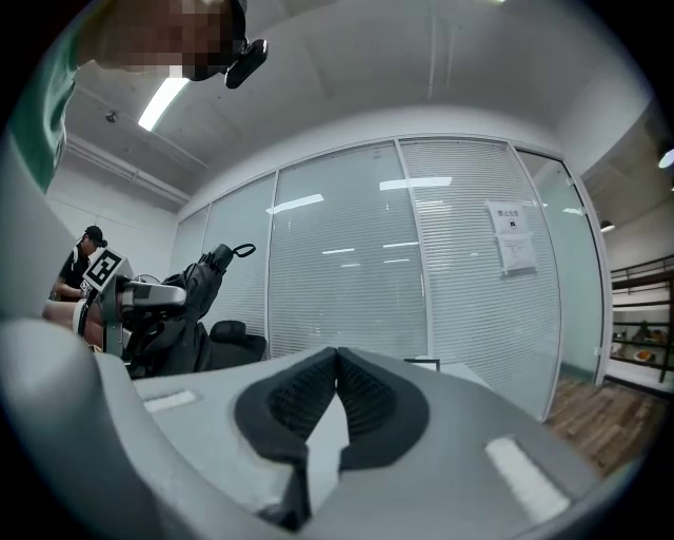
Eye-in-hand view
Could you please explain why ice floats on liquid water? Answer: Ice floats because water expands as it freezes, making ice less dense than liquid water.
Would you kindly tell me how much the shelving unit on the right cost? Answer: Can't tell from the photo
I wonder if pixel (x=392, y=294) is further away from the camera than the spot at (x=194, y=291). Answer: Yes
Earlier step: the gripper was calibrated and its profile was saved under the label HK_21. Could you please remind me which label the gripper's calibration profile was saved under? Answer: HK_21
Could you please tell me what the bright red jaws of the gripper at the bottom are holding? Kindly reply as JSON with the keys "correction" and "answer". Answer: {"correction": "The gripper jaws are black, not bright red.", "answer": "They do not appear to be holding anything."}
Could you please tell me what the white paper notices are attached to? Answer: The glass partition
